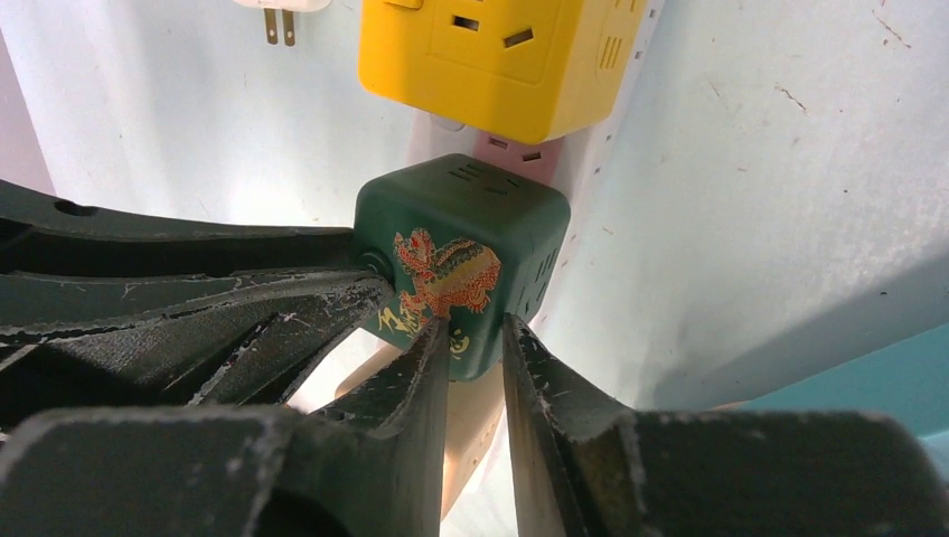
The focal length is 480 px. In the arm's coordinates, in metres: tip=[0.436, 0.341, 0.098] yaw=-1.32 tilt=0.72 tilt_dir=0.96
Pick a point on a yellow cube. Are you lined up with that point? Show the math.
Yellow cube: pixel (508, 66)
Spot straight below the gripper: (476, 325)
Error right in the image ≈ 0.013 m
Error up in the image ≈ 0.073 m
Image right, in the arm's axes = (cos(yaw), sin(yaw)) = (cos(-1.32), sin(-1.32)) = (0.248, -0.969)
Image up, in the arm's axes = (-sin(yaw), cos(yaw)) = (0.969, 0.248)
Move = error right × image right + error up × image up = 0.013 × (0.248, -0.969) + 0.073 × (0.969, 0.248) = (0.074, 0.006) m
Goal = tip + move = (0.436, 0.341) + (0.074, 0.006) = (0.510, 0.347) m
Distance to move = √(0.074² + 0.006²) = 0.074 m
Lined up (within 0.02 m)? 0.074 ≥ 0.02, so no
